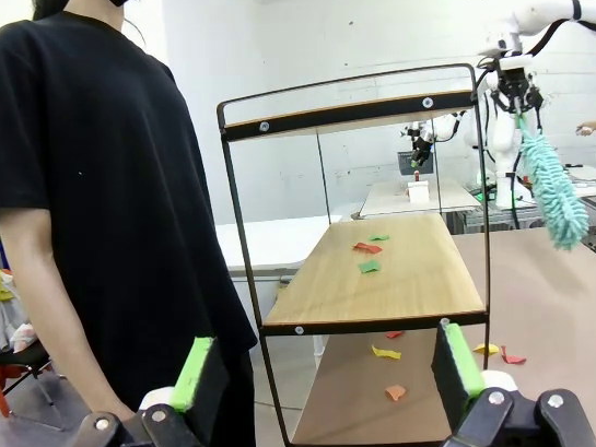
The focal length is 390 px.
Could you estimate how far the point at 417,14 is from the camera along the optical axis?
9.813 ft

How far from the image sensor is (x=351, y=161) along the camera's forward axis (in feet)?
11.16

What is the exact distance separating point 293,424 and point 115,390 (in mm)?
1339

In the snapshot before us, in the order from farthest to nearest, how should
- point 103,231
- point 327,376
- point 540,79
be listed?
point 540,79, point 327,376, point 103,231

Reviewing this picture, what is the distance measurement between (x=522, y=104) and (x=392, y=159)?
2577 millimetres

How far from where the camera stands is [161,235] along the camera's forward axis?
18.13 inches

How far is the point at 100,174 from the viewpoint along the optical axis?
0.40 m

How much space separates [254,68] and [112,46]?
276.9 cm

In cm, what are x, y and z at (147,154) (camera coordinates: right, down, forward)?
(-18.2, -8.4, 44.8)

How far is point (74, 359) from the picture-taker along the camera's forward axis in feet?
1.16

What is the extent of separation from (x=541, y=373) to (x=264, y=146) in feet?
9.68

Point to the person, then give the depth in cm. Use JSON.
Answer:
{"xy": [90, 172], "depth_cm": 39.0}

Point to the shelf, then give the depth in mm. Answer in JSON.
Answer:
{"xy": [406, 282], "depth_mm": 387}

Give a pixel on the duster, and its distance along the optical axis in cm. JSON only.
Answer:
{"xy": [550, 187], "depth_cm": 63.0}

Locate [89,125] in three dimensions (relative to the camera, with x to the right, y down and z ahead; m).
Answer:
(-0.230, -0.110, 0.386)

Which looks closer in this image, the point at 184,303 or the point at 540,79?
the point at 184,303

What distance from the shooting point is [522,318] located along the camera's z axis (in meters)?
0.55

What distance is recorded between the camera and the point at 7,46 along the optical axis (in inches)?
12.00

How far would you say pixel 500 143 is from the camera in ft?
6.03

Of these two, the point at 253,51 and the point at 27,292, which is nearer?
the point at 27,292
